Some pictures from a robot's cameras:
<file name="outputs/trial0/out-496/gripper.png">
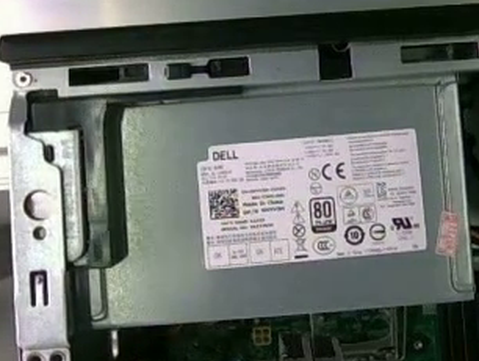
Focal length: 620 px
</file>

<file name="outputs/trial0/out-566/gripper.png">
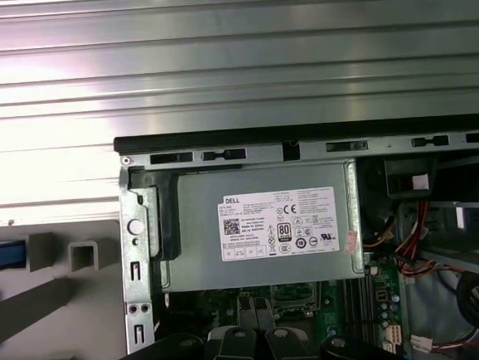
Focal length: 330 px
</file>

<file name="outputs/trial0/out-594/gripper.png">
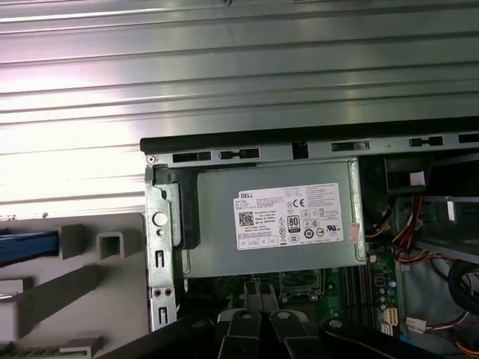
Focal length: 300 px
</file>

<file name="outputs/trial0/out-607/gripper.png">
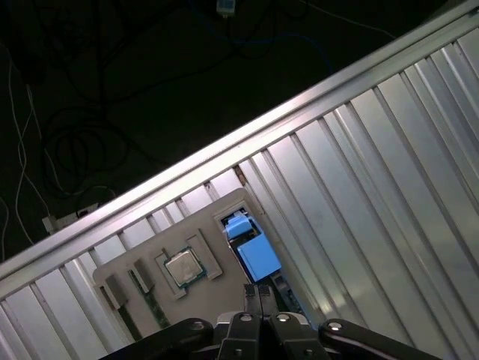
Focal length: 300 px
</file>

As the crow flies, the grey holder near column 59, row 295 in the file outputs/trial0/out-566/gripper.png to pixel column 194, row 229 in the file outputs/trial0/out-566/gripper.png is 225 mm.
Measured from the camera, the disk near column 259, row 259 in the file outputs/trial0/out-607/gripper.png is 199 mm away.
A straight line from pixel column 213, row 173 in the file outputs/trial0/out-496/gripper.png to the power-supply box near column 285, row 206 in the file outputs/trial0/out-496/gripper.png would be 28 mm long.
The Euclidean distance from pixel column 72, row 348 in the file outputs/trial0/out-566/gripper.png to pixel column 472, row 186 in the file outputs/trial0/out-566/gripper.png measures 423 mm.
